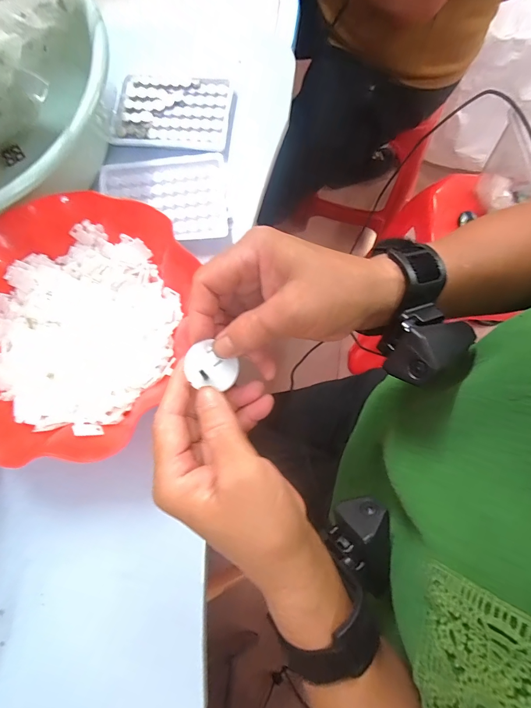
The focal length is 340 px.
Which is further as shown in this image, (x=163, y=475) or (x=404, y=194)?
(x=404, y=194)

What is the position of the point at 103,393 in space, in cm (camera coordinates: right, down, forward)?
(-13.8, 3.4, 29.2)

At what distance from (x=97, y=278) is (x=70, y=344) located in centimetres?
6.7

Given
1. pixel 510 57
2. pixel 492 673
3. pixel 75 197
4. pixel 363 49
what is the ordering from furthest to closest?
pixel 510 57
pixel 363 49
pixel 75 197
pixel 492 673

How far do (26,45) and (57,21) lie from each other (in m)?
0.039

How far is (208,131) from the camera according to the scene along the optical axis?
0.372 metres

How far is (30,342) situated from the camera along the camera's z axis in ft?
0.997

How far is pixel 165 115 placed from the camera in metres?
0.379

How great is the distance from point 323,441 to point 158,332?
26.3 cm

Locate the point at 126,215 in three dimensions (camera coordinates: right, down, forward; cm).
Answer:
(-12.3, -12.3, 30.3)

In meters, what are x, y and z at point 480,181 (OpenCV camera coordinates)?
(0.380, -0.304, 0.602)

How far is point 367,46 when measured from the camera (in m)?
0.535

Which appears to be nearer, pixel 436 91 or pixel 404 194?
pixel 436 91

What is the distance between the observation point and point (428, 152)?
1.059 metres

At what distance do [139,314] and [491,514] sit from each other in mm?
301

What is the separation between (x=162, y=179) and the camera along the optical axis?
0.357m

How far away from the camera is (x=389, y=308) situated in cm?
21.0

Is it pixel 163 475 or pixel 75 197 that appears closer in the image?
pixel 163 475

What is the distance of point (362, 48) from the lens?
54.4 cm

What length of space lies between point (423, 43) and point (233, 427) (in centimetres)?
66.0

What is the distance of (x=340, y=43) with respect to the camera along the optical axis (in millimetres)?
586

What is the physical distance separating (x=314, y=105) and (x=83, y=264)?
57.3 cm

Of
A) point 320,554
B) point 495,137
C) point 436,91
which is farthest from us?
point 495,137
